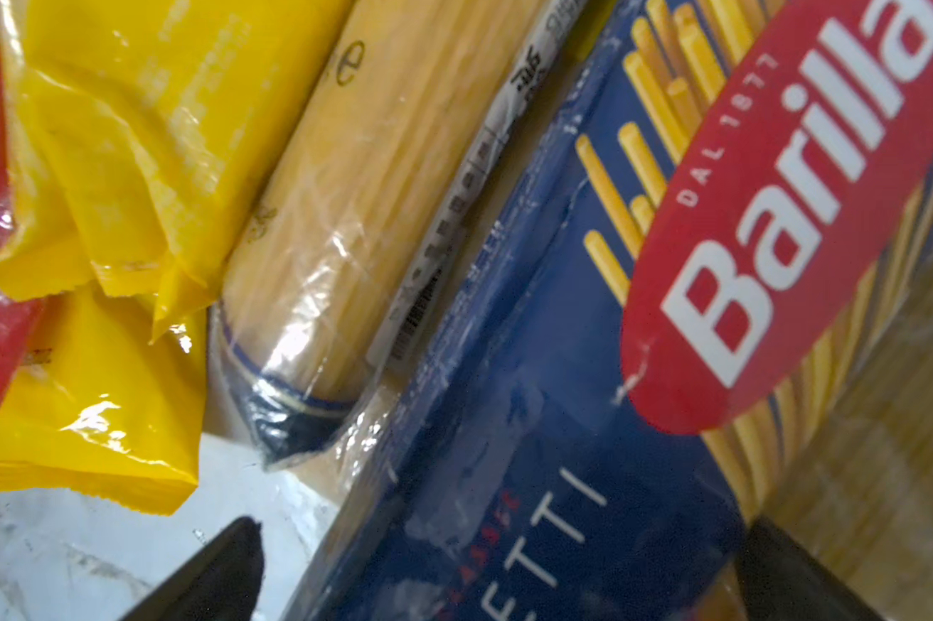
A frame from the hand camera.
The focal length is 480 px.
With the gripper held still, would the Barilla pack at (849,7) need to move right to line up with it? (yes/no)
no
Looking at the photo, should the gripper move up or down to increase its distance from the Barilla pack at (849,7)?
down
